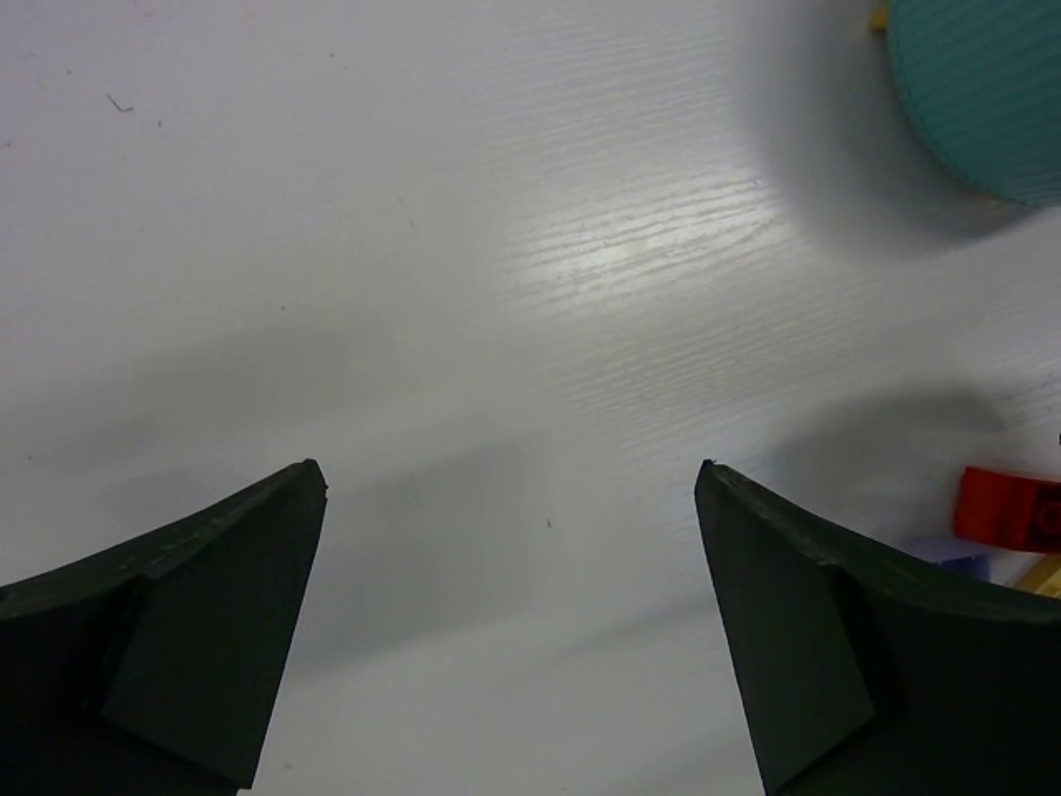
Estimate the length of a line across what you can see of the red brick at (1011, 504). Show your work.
Real size ≈ 3.2 cm
Opposite edges: (1003, 548), (1017, 476)
Size in the image = √((1017 - 1003)² + (548 - 476)²) = 73 px
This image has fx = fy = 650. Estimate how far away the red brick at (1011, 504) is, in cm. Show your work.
Depth = focal length × real size / size in the image = 650 × 3.2 / 73 = 28.5 cm
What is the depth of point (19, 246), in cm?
22.7
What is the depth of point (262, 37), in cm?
23.0
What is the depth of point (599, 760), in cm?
28.3
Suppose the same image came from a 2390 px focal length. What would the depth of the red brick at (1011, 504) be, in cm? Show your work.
Depth = focal length × real size / size in the image = 2390 × 3.2 / 73 = 104.8 cm
